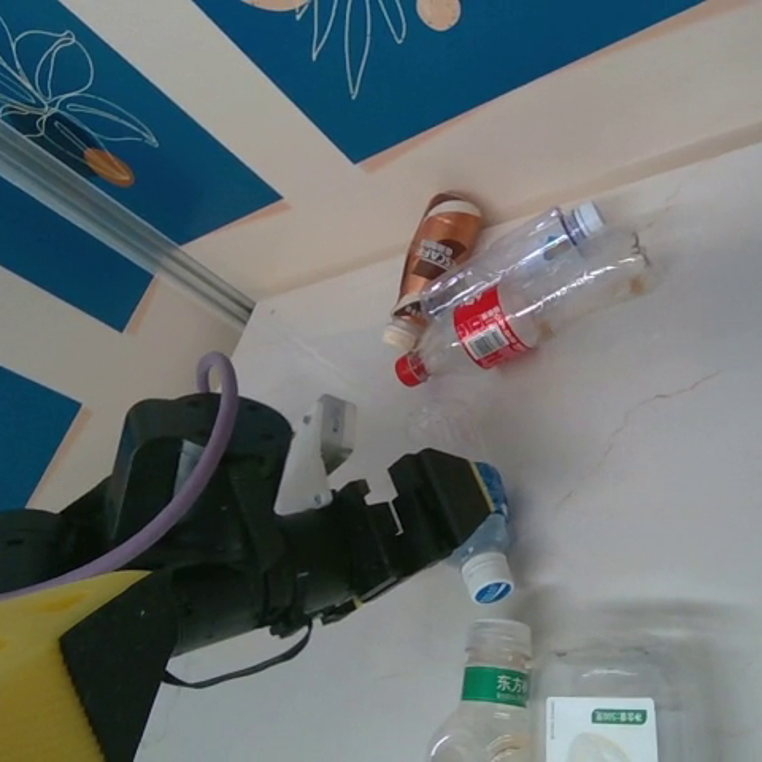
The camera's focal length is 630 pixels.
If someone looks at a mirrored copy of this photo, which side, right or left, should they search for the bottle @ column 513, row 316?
left
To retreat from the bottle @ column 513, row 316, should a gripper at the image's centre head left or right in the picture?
left
